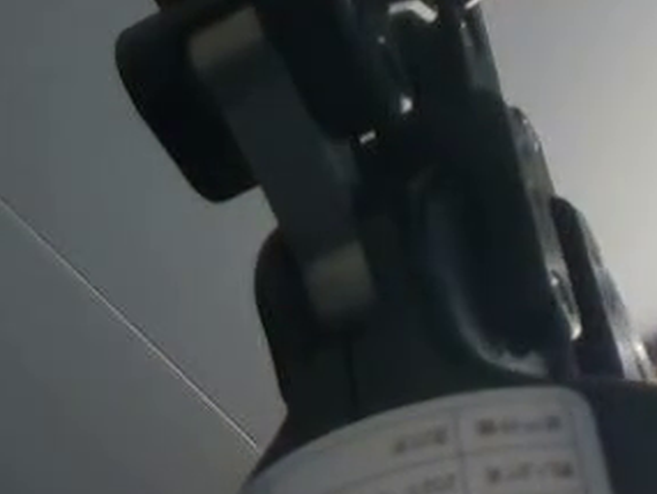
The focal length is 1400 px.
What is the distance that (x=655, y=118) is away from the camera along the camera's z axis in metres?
1.532

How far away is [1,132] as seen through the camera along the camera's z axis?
1.455m

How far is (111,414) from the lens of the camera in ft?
5.581

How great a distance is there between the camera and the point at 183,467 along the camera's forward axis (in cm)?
177.3

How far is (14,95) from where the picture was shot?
1.434 meters

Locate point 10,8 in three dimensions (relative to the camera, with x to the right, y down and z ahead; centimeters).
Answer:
(-31.8, -23.9, 137.6)

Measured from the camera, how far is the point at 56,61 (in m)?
1.420

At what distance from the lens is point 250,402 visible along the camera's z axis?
5.680 feet

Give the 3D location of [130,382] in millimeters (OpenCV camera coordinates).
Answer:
(-238, 162, 1678)

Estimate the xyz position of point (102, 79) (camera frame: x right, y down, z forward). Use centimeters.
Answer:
(-23.5, -17.4, 144.2)

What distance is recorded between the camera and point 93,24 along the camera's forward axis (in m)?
1.405

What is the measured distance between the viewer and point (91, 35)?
1.412 meters
